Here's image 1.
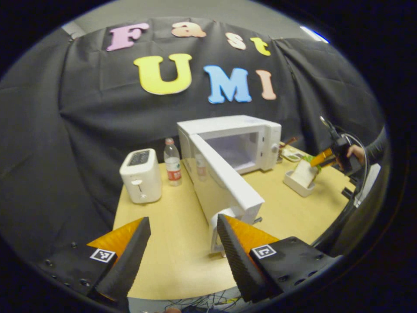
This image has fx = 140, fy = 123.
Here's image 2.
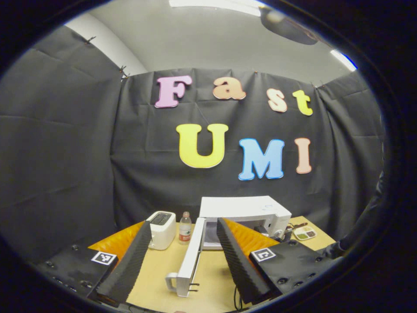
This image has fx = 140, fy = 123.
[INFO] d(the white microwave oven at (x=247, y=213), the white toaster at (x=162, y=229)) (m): 0.395
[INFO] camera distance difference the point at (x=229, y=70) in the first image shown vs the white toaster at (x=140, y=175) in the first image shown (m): 0.355
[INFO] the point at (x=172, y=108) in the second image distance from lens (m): 0.941
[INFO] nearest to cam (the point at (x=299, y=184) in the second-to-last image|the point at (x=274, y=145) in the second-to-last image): point at (x=299, y=184) in the second-to-last image
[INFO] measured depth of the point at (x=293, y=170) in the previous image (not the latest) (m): 0.593
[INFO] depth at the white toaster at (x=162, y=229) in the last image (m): 0.523
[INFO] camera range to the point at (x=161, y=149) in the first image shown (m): 0.779
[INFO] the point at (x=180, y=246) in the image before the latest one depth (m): 0.323
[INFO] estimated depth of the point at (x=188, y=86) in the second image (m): 0.977
